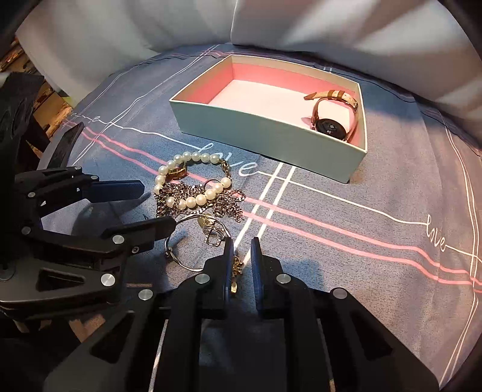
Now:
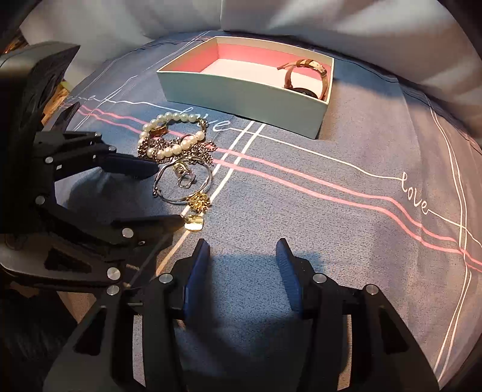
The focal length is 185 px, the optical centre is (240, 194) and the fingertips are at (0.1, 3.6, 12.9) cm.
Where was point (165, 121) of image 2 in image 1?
[184, 162]
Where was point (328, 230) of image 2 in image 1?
[361, 286]
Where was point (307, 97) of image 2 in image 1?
[346, 145]
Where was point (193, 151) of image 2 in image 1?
[219, 201]
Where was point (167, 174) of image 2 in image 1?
[192, 227]
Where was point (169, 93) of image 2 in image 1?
[184, 125]
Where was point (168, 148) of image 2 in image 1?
[191, 198]
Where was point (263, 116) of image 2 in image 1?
[293, 159]
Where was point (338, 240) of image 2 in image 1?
[370, 296]
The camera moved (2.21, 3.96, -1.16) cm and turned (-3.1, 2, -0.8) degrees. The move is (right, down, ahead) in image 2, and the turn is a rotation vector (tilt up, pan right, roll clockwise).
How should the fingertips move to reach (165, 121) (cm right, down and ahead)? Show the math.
Same point in image 1: (184, 162)
Lens distortion: too large to triangulate
Depth ≈ 18.9 cm
Right of the camera ≈ -8.6 cm
Down from the camera ≈ -8.4 cm
From the fingertips = (right, down, depth) − fingertips = (-8.6, -8.4, 18.9) − (0.1, 3.6, 12.9) = (-8.7, -12.0, 6.0) cm
Would closing now pinch that exact spot? no
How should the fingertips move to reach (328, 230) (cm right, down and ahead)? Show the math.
Same point in image 1: (361, 286)
Lens distortion: too large to triangulate
Depth ≈ 12.5 cm
Right of the camera ≈ 6.6 cm
Down from the camera ≈ 2.6 cm
From the fingertips = (right, down, depth) − fingertips = (6.6, 2.6, 12.5) − (0.1, 3.6, 12.9) = (6.5, -1.0, -0.4) cm
Would closing now pinch that exact spot? no
